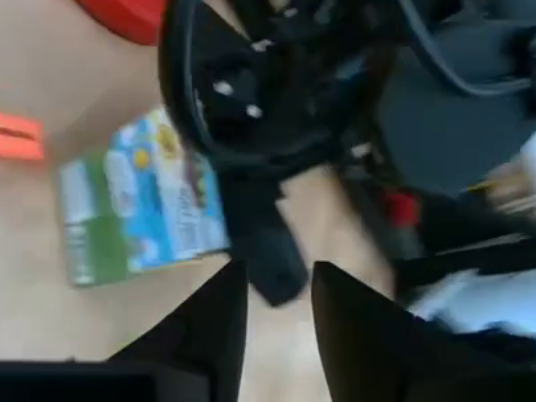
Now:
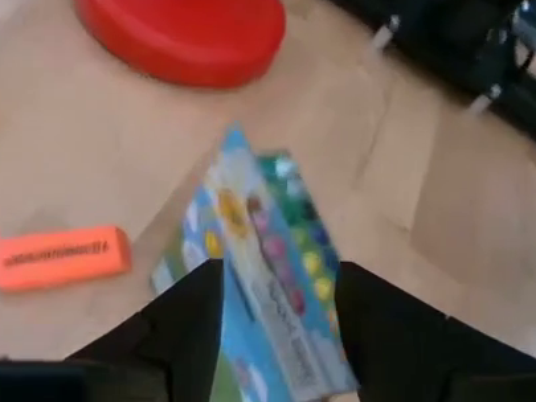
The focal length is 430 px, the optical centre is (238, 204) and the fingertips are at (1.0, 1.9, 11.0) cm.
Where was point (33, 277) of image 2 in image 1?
out of view
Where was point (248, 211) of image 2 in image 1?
[180, 142]
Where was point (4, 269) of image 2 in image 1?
out of view
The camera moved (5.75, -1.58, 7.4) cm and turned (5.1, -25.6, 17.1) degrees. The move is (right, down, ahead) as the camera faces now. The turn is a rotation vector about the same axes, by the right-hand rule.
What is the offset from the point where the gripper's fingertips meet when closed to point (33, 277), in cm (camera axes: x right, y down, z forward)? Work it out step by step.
Same point in image 1: out of view, so can't triangulate
Estimated depth ≈ 18.6 cm
Right of the camera = (x − centre x) × depth / focal length = (33 − 238) × 18.6 / 430 = -8.9 cm
Down from the camera = (y − centre y) × depth / focal length = (277 − 204) × 18.6 / 430 = 3.2 cm
From the fingertips = (right, down, depth) − fingertips = (-8.9, 3.2, 18.6) − (1.0, 1.9, 11.0) = (-9.9, 1.3, 7.6) cm
Between the fingers? no
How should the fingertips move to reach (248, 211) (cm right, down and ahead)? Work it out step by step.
Same point in image 1: (180, 142)
Lens distortion: small
With the camera's turn undone = (180, 142) rotated by (-5.1, 25.6, -17.1) degrees = (363, 170)
Shift in x = 363 − 248 = 115 px
Pixels from centre = 363 − 238 = 125 px
Depth = (focal length × move right − pixels from centre × move ahead) / shift = (430 × 5.75 − 125 × 7.4) / 115 = (2472.5 − 925) / 115 = 1547.5 / 115 = 13.5 cm
Right of the camera = (x − centre x) × depth / focal length = (248 − 238) × 13.5 / 430 = 0.3 cm
Down from the camera = (y − centre y) × depth / focal length = (211 − 204) × 13.5 / 430 = 0.2 cm
From the fingertips = (right, down, depth) − fingertips = (0.3, 0.2, 13.5) − (1.0, 1.9, 11.0) = (-0.7, -1.7, 2.5) cm
Between the fingers? no
